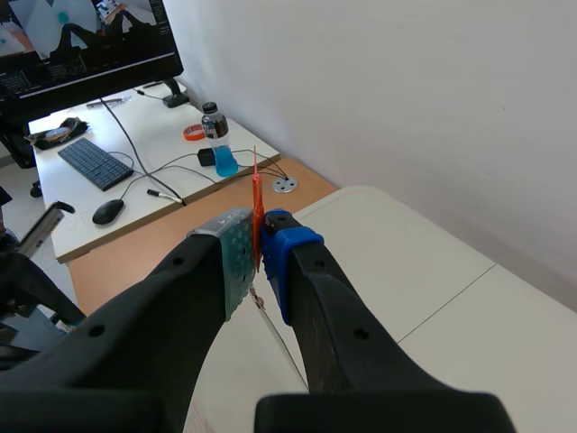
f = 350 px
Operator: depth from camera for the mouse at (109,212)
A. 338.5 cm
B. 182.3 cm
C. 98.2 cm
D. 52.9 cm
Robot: C
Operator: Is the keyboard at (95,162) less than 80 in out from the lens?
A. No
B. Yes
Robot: B
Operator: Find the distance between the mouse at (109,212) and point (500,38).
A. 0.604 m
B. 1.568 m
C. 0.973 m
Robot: C
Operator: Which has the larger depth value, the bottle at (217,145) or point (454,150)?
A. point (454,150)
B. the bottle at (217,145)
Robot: B
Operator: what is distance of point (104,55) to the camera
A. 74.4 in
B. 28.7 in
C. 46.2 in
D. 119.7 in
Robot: C
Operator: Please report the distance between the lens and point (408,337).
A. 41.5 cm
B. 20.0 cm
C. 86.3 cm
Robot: A
